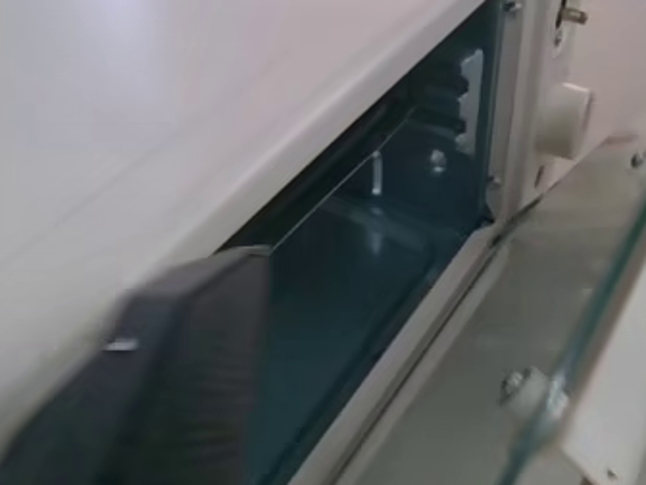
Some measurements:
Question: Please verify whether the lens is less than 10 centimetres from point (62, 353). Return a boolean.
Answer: False

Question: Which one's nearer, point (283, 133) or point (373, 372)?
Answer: point (283, 133)

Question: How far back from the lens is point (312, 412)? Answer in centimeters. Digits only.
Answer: 31.0

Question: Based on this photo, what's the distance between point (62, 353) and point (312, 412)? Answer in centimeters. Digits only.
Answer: 19.1

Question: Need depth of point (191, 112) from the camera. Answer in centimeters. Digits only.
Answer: 17.3

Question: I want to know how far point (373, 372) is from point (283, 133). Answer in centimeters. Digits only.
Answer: 15.9

